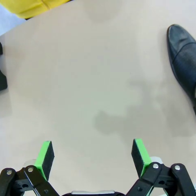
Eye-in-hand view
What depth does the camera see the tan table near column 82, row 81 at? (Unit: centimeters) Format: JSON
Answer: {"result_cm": 35.6}
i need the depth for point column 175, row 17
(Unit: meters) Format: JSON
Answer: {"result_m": 0.322}
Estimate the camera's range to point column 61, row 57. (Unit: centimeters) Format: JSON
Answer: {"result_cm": 36.6}
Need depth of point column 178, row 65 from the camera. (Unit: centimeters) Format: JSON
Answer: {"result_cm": 29.8}
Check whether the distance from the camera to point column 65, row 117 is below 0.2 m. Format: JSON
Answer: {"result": false}
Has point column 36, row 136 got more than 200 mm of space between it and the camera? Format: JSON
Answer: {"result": true}
